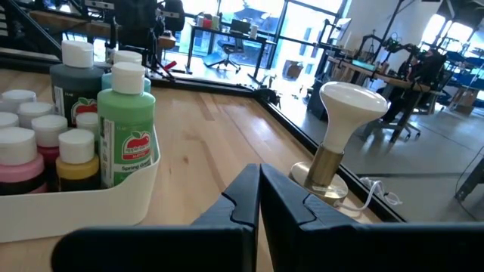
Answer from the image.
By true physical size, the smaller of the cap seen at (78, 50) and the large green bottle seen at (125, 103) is the cap.
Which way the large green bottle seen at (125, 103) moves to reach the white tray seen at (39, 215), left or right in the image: left.
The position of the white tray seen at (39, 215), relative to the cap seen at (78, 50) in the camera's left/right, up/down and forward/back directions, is 0.6 in to the left, 6.1 in down and 1.1 in back.
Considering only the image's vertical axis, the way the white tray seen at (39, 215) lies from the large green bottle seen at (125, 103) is down.
